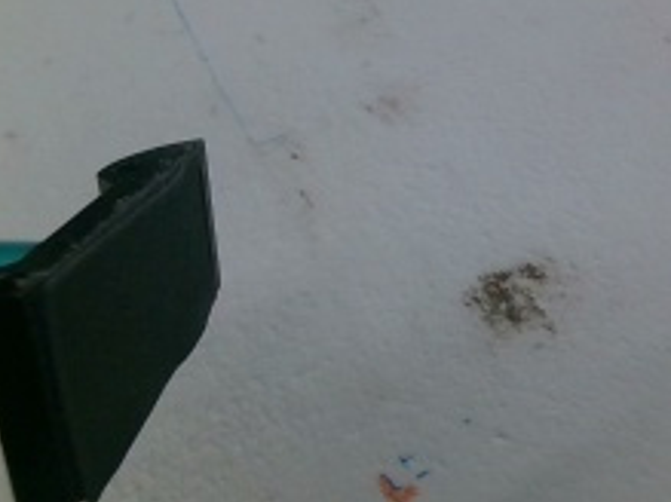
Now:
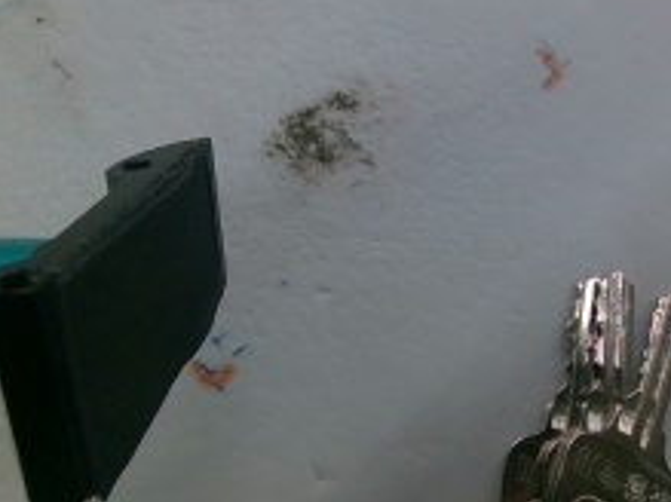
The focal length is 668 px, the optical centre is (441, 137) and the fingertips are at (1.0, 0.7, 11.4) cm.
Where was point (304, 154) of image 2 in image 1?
[496, 310]
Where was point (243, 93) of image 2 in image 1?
[450, 248]
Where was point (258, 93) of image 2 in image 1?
[463, 251]
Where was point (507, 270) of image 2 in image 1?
[668, 455]
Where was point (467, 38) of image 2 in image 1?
[641, 239]
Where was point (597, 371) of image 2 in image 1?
out of view
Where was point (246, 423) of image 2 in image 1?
out of view
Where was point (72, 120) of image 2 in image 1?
[308, 241]
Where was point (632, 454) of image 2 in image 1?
out of view
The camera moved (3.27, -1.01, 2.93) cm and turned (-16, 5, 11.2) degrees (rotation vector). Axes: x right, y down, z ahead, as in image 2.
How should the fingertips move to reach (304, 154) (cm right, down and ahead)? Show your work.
Same point in image 1: (496, 310)
Lens distortion: small
With the camera's turn undone = (496, 310) rotated by (16, -5, -11.2) degrees = (450, 113)
Disparity in x = 450 - 304 = 146 px
Pixels from centre = 450 - 441 = 9 px
Depth = (focal length * move right - pixels from centre * move ahead) / disparity = (668 * 3.27 - 9 * 2.93) / 146 = (2184.36 - 26.37) / 146 = 2157.99 / 146 = 14.8 cm
Right of the camera = (x - centre x) * depth / focal length = (304 - 441) * 14.8 / 668 = -3.0 cm
Down from the camera = (y - centre y) * depth / focal length = (154 - 137) * 14.8 / 668 = 0.4 cm
Offset = (right, down, depth) - fingertips = (-3.0, 0.4, 14.8) - (1.0, 0.7, 11.4) = (-4.0, -0.3, 3.4) cm
Would closing now pinch that exact spot? no
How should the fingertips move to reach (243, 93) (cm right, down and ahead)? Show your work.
Same point in image 1: (450, 248)
Lens distortion: small
With the camera's turn undone = (450, 248) rotated by (16, -5, -11.2) degrees = (395, 63)
Disparity in x = 395 - 243 = 152 px
Pixels from centre = 395 - 441 = -46 px
Depth = (focal length * move right - pixels from centre * move ahead) / disparity = (668 * 3.27 - (-46) * 2.93) / 152 = (2184.36 - (-134.78)) / 152 = 2319.14 / 152 = 15.3 cm
Right of the camera = (x - centre x) * depth / focal length = (243 - 441) * 15.3 / 668 = -4.5 cm
Down from the camera = (y - centre y) * depth / focal length = (93 - 137) * 15.3 / 668 = -1.0 cm
Offset = (right, down, depth) - fingertips = (-4.5, -1.0, 15.3) - (1.0, 0.7, 11.4) = (-5.5, -1.7, 3.9) cm
Would closing now pinch that exact spot? no
